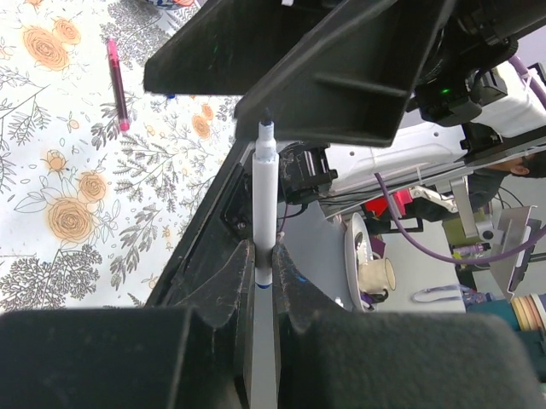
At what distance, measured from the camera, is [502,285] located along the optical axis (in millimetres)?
682

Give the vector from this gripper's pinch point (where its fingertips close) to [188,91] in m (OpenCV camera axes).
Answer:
(-0.035, -0.072, 0.006)

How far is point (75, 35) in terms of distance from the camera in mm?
354

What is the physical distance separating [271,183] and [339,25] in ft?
0.196

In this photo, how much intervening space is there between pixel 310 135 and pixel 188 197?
32.8 centimetres

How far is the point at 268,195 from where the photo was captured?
5.00 inches

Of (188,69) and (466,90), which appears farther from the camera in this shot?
(466,90)

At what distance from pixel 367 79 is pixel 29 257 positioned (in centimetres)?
27.3

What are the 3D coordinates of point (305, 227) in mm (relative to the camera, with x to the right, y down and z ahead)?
(86, 43, 734)

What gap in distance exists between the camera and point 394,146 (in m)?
0.469

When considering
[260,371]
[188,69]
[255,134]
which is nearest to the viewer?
[255,134]

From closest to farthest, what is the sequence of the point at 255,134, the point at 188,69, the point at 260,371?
1. the point at 255,134
2. the point at 188,69
3. the point at 260,371

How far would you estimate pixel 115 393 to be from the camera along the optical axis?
0.095 feet

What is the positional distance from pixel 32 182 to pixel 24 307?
10.1 centimetres

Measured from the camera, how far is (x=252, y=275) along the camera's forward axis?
0.380ft

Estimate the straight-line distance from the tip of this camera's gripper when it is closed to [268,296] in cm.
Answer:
40.3

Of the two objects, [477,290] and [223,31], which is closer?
[223,31]

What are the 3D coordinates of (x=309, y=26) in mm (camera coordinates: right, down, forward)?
(22, -94, 172)

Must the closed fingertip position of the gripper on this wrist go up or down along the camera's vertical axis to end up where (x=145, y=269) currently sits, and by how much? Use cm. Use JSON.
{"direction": "down", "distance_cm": 4.7}

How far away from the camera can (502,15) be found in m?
0.183

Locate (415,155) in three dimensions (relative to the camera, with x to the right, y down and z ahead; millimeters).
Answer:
(210, -73, 467)

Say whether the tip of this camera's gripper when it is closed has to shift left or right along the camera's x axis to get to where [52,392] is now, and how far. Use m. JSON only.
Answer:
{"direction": "left", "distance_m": 0.017}

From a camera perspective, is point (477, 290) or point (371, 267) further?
point (477, 290)

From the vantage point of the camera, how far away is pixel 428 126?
0.465 metres

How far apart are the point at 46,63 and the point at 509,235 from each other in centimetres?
90.4

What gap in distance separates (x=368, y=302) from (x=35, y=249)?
2.664 feet

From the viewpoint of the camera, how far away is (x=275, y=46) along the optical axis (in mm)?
181
